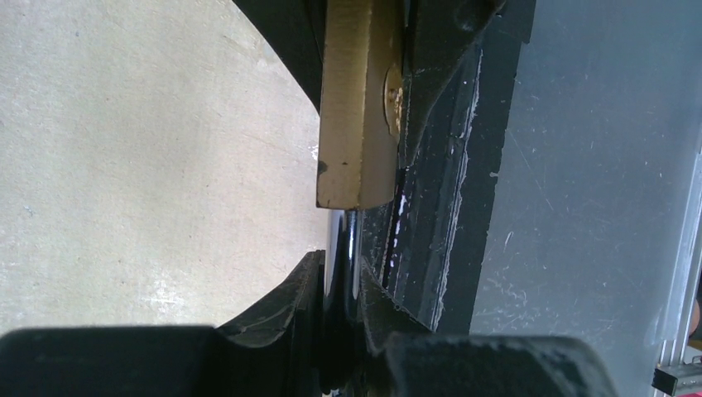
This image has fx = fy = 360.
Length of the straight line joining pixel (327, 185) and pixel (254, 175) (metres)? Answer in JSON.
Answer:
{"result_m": 0.218}
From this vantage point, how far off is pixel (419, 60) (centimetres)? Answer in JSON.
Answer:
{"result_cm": 8.6}
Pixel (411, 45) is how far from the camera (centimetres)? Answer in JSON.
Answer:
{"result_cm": 8.4}
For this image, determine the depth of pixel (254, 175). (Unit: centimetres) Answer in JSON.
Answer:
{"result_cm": 28.4}
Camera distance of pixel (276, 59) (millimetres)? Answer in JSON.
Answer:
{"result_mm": 281}
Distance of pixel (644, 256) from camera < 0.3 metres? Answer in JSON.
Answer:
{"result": false}
